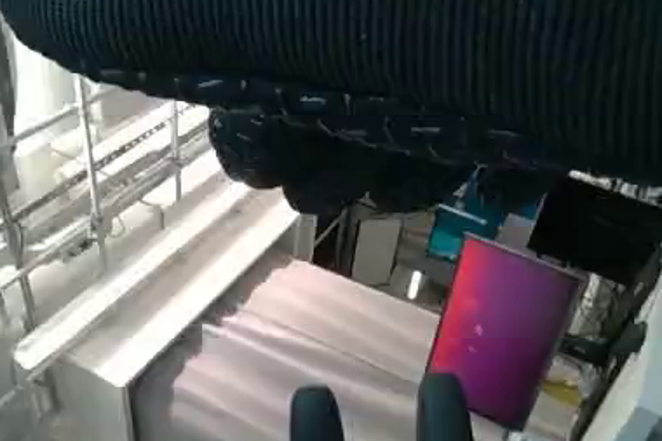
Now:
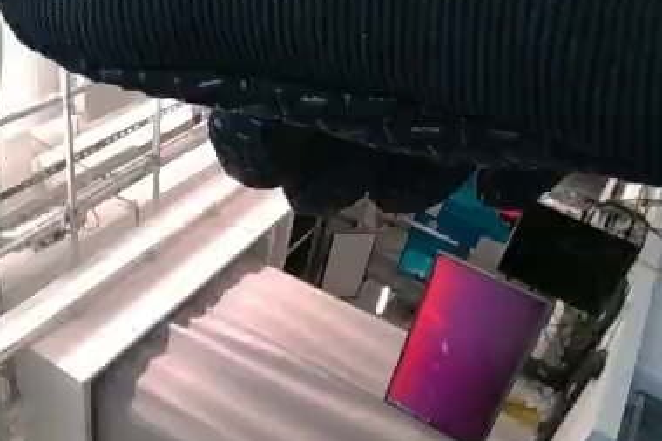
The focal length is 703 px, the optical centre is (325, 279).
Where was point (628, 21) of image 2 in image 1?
on the gripper
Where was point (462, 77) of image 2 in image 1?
on the gripper
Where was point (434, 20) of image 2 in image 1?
on the gripper
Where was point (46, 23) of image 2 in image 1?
on the gripper
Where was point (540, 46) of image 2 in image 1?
on the gripper
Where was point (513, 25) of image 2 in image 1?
on the gripper
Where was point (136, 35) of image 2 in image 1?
on the gripper
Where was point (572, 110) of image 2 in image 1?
on the gripper
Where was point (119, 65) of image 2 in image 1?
on the gripper
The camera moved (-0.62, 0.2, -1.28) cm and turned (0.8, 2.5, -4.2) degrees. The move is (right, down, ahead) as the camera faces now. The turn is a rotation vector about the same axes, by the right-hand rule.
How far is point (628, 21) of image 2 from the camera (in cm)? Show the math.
In image 1: it moves with the camera, so can't triangulate
Depth by eye ≈ 6.0 cm
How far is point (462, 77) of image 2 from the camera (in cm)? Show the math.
In image 1: it moves with the camera, so can't triangulate
Depth by eye ≈ 6.7 cm
